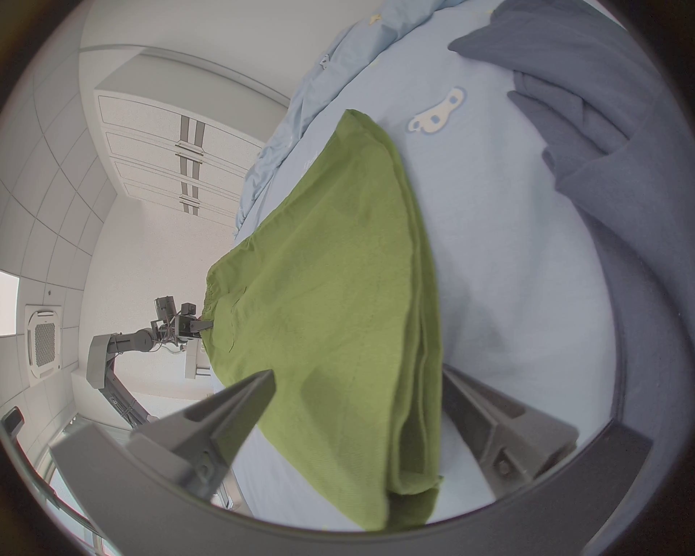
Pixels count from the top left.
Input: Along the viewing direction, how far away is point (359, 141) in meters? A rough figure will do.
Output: 0.13 m
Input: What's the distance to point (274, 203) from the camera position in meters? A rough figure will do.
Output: 0.39 m
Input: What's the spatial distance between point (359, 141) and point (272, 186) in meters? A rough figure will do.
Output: 0.48 m
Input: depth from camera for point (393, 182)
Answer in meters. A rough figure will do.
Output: 0.11 m
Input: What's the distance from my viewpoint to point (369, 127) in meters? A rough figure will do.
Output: 0.13 m
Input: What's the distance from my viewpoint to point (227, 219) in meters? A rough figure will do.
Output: 1.98 m
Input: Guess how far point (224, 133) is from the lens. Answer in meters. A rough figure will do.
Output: 0.89 m
